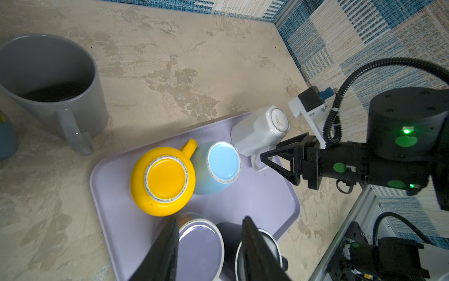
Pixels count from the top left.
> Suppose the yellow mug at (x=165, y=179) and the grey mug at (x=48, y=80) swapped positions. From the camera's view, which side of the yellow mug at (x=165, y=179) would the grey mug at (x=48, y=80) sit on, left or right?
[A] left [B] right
B
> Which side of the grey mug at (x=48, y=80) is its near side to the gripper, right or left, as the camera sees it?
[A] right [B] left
A
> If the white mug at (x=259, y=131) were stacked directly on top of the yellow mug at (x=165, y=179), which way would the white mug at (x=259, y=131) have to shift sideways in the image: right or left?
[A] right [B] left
B
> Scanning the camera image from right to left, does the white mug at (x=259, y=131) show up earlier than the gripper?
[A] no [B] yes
B
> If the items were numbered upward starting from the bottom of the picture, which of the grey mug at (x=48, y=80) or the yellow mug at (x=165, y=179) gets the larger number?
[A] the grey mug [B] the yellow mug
A
